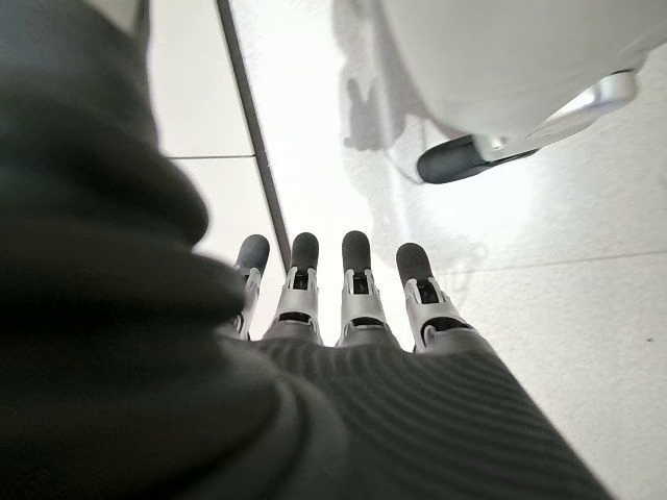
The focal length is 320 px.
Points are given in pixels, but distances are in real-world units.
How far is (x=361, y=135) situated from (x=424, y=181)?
5.74 inches

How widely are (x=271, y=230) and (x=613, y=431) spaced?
27.34 inches

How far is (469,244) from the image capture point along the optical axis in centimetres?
59.3

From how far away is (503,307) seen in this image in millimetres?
598

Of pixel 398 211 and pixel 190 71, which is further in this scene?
pixel 398 211

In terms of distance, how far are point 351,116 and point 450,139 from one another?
0.181 m

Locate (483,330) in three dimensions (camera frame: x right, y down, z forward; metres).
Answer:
(0.322, 0.188, 0.621)

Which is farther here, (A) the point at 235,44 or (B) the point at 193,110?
(A) the point at 235,44

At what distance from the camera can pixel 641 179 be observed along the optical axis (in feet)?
1.597

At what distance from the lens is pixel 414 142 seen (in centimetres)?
59.0

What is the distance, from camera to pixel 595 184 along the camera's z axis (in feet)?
1.666

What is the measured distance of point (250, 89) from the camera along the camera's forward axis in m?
0.666

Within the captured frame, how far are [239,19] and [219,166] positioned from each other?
34.5 centimetres

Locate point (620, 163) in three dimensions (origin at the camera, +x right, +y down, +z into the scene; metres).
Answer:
(0.452, -0.099, 0.490)

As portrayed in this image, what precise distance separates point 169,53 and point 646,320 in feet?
2.685

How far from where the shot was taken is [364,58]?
59.7 centimetres

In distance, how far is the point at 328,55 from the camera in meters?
0.615

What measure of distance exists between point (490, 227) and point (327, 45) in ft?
1.444

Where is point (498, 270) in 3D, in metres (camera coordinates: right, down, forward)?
(0.331, 0.070, 0.586)

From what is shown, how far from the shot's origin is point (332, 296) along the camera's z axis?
70.7 centimetres
